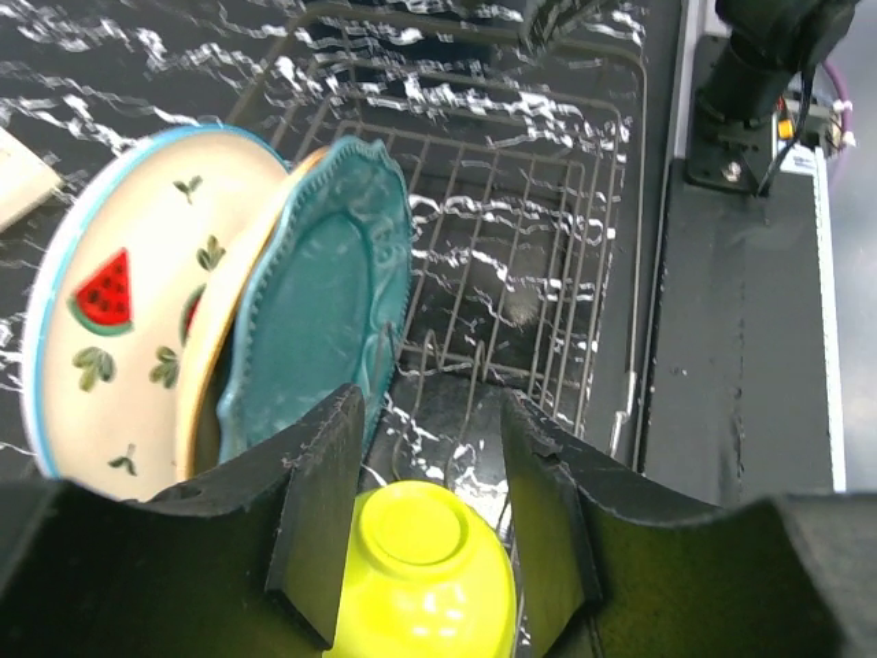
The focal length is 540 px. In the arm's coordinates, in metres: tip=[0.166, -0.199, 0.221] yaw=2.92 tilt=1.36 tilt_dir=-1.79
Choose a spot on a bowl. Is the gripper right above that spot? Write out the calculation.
Bowl: at (432, 569)
Spot straight below the gripper: (441, 491)
Gap right in the picture ≈ -0.002 m
Gap up in the picture ≈ -0.035 m
Picture right, in the arm's axes = (cos(yaw), sin(yaw)) = (cos(2.92), sin(2.92)) = (-0.976, 0.220)
Picture up, in the arm's axes = (-sin(yaw), cos(yaw)) = (-0.220, -0.976)
Move = gap right × picture right + gap up × picture up = -0.002 × (-0.976, 0.220) + (-0.035) × (-0.220, -0.976) = (0.010, 0.034) m
New position = tip + move = (0.166, -0.199) + (0.010, 0.034) = (0.176, -0.165) m
Length of the move = √(0.010² + 0.034²) = 0.035 m
Lined up (within 0.02 m)? 0.035 ≥ 0.02, so no
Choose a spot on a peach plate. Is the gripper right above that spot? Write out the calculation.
Peach plate: at (206, 322)
Spot straight below the gripper: (441, 491)
Gap right in the picture ≈ -0.076 m
Gap up in the picture ≈ 0.033 m
Picture right, in the arm's axes = (cos(yaw), sin(yaw)) = (cos(2.92), sin(2.92)) = (-0.976, 0.220)
Picture up, in the arm's axes = (-sin(yaw), cos(yaw)) = (-0.220, -0.976)
Move = gap right × picture right + gap up × picture up = -0.076 × (-0.976, 0.220) + 0.033 × (-0.220, -0.976) = (0.067, -0.049) m
New position = tip + move = (0.166, -0.199) + (0.067, -0.049) = (0.233, -0.248) m
Length of the move = √(0.067² + (-0.049)²) = 0.083 m
Lined up (within 0.02 m)? 0.083 ≥ 0.02, so no
